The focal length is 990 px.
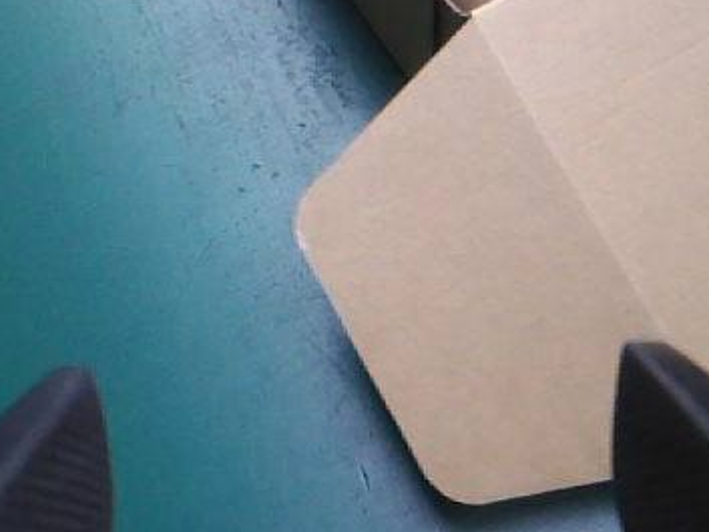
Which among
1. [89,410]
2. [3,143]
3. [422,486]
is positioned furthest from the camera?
[3,143]

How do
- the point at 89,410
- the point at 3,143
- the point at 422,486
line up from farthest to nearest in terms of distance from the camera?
1. the point at 3,143
2. the point at 422,486
3. the point at 89,410

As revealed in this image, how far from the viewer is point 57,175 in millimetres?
468

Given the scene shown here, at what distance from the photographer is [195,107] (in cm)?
47.6

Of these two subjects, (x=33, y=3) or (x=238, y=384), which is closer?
(x=238, y=384)

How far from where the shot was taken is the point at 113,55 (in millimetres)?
493

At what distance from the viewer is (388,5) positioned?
43.1 cm

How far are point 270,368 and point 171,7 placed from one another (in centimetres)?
20.3

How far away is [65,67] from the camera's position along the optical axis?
493 millimetres

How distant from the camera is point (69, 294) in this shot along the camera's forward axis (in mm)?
443

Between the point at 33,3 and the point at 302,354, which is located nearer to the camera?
the point at 302,354

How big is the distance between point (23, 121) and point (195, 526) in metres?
0.215

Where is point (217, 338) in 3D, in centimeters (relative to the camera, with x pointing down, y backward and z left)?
(3.1, -42.9, 5.8)

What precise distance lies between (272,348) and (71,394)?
316 millimetres

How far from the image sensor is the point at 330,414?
0.412 metres

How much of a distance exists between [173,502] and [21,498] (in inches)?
12.57

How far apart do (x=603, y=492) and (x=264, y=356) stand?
14.5 centimetres

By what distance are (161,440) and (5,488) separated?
0.328 meters

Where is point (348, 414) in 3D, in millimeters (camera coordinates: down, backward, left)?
(60, -411, 2)

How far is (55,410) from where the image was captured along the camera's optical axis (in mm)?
105

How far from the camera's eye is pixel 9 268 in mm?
451

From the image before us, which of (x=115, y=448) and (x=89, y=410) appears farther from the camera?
(x=115, y=448)

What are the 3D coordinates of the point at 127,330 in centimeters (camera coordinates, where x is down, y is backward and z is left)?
(2.7, -43.3, 9.8)
